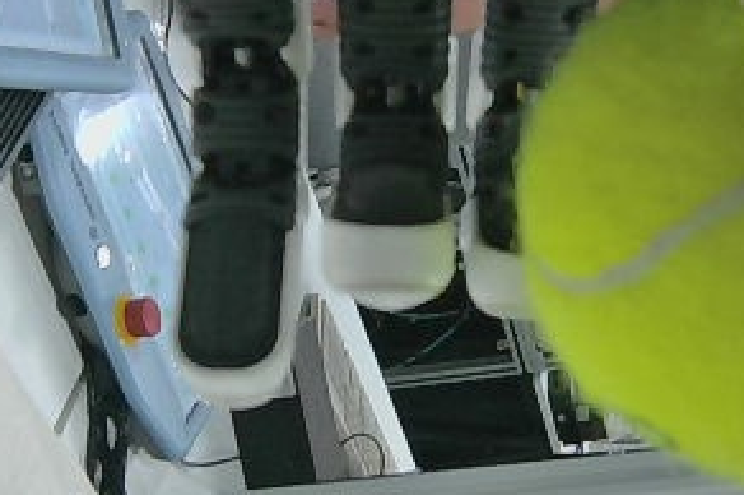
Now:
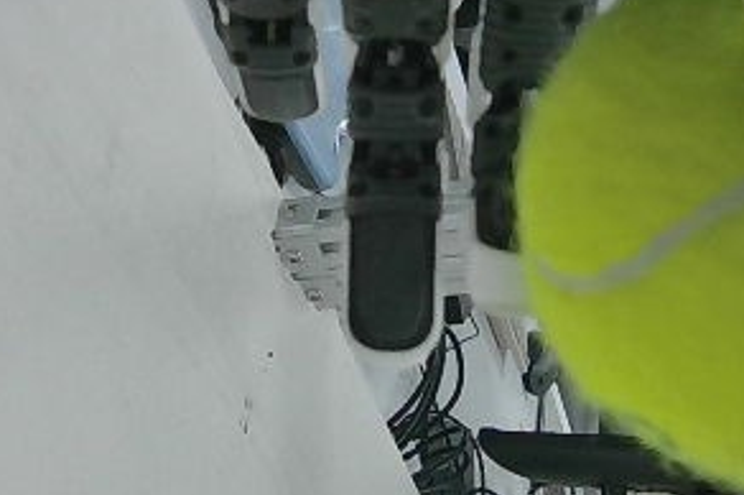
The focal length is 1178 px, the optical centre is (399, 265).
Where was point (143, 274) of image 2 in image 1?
out of view
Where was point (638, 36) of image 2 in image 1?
moved
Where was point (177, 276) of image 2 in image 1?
out of view
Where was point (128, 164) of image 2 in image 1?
out of view
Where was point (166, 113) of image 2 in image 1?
out of view
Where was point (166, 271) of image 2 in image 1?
out of view
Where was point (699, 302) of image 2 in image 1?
moved
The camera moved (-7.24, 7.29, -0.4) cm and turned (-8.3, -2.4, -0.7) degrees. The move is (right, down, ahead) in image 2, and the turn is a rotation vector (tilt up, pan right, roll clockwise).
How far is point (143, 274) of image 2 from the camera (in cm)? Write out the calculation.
Match in image 1: out of view, so can't triangulate
Depth by eye ≈ 53.1 cm
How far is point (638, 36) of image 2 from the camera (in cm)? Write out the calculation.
Match in image 1: it moved, so can't triangulate
Depth by eye ≈ 10.3 cm
